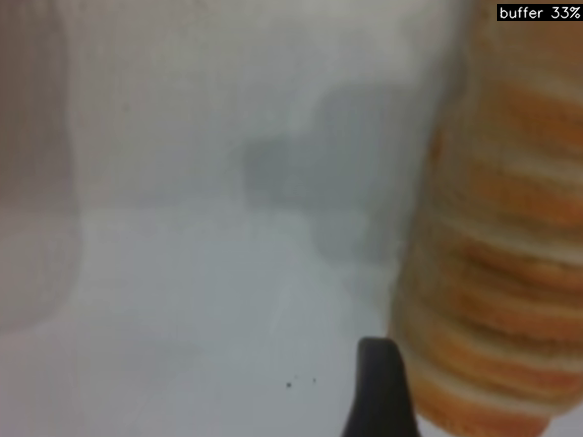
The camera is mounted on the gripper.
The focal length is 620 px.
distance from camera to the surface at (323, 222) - 19.5 cm
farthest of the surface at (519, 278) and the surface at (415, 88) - the surface at (415, 88)
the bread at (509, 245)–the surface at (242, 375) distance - 11.0 cm
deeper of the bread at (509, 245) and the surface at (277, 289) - the surface at (277, 289)
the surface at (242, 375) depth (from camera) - 22.1 cm
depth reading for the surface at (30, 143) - 18.6 cm
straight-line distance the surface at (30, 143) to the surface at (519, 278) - 14.3 cm
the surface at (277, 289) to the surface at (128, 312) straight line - 5.2 cm
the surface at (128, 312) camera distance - 21.1 cm
